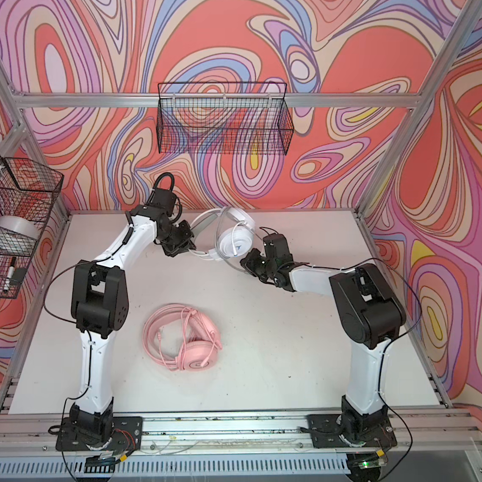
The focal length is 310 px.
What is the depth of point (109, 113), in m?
0.981
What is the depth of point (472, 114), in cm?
77.6
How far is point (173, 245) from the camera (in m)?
0.855
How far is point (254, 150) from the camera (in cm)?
109.0
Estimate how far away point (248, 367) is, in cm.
85.7
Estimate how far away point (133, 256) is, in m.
0.643
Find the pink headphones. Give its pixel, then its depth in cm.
(201, 348), 79.4 cm
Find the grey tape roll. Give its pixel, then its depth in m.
(23, 227), 0.751 m
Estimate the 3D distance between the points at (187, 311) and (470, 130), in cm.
86.8
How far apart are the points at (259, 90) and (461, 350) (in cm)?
90.4
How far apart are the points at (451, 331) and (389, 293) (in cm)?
45.0
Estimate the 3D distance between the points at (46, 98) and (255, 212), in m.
0.833
